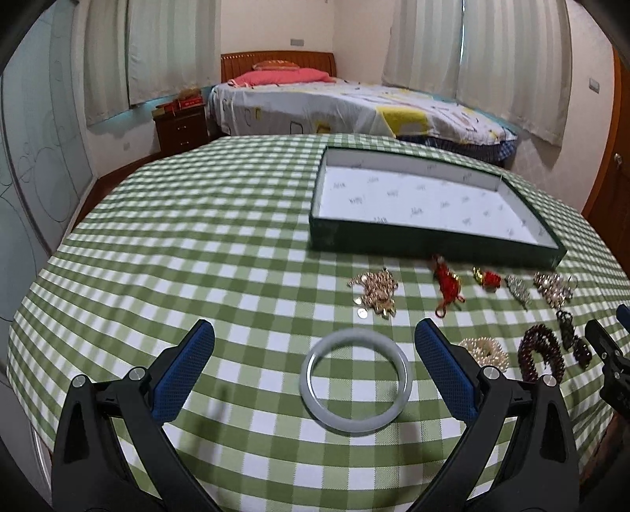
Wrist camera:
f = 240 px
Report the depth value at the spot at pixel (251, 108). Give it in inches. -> 44.9
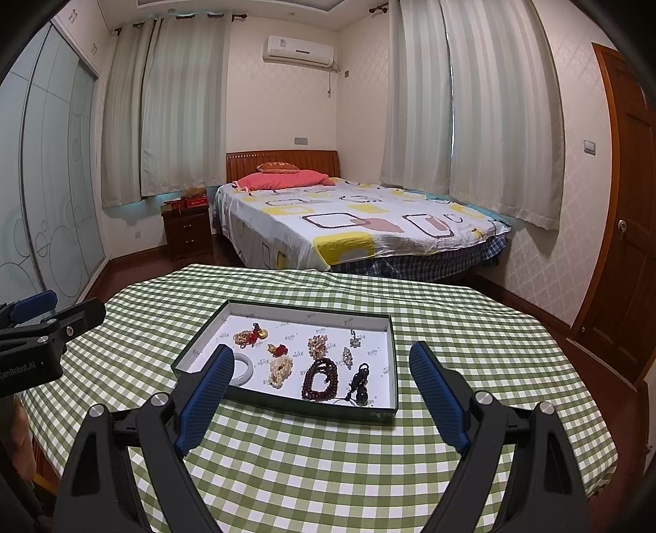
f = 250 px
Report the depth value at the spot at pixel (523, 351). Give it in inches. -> 14.6
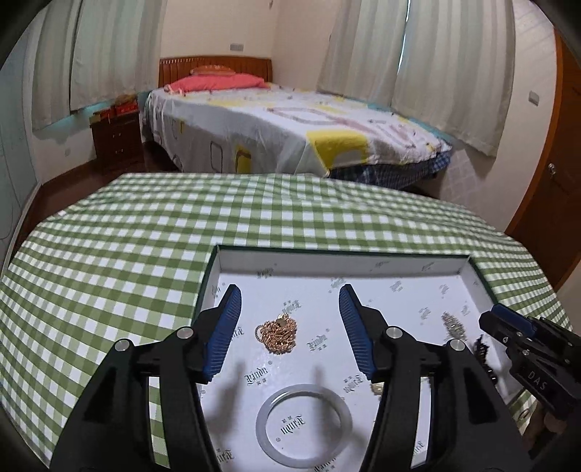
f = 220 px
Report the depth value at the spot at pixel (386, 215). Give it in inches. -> 12.7
